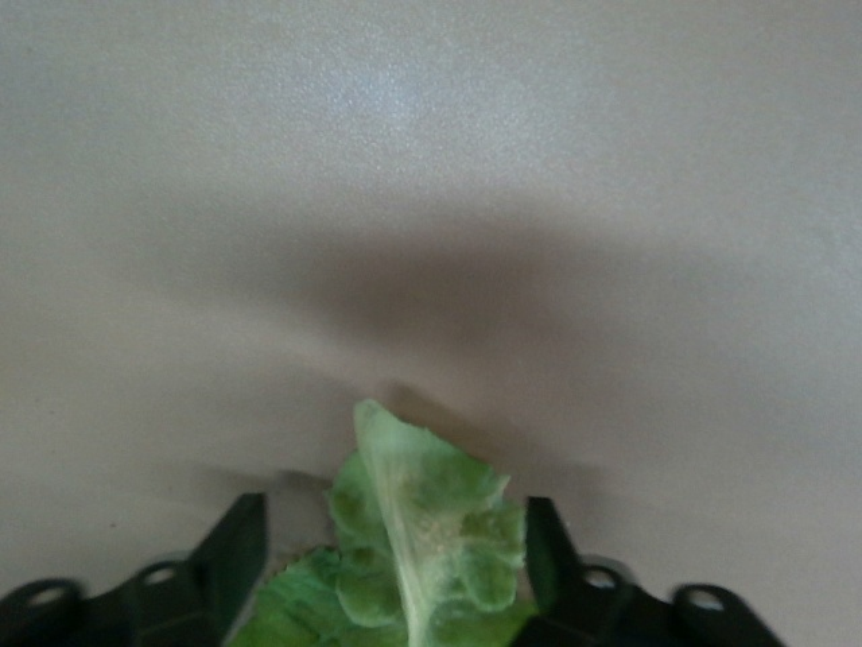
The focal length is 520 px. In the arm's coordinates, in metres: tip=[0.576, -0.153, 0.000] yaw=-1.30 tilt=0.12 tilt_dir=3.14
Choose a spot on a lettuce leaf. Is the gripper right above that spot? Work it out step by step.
Lettuce leaf: at (420, 573)
Going straight down, the gripper lands at: (399, 515)
Error right in the image ≈ 0.008 m
Error up in the image ≈ -0.005 m
Image right, in the arm's axes = (cos(yaw), sin(yaw)) = (cos(-1.30), sin(-1.30)) = (0.267, -0.964)
Image up, in the arm's axes = (-sin(yaw), cos(yaw)) = (0.964, 0.267)
Move = error right * image right + error up * image up = 0.008 * (0.267, -0.964) + (-0.005) * (0.964, 0.267) = (-0.003, -0.009) m
Target = tip + move = (0.576, -0.153) + (-0.003, -0.009) = (0.573, -0.162) m
Distance to move = sqrt((-0.003)^2 + (-0.009)^2) = 0.009 m
Lined up (within 0.02 m)? 0.009 < 0.02, so yes
